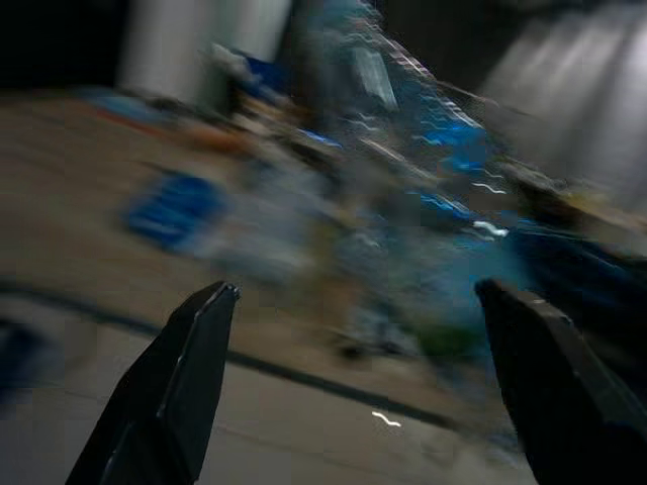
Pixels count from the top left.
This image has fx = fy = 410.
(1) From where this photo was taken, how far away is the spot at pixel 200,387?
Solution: 8.1 cm
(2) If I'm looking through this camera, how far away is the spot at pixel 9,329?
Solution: 24.1 cm
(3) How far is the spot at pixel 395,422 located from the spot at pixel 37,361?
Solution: 22.7 cm
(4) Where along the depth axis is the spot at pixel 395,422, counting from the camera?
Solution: 28.7 cm
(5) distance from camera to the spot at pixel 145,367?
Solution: 7.5 cm
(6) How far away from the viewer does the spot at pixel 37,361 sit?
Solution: 23.3 cm
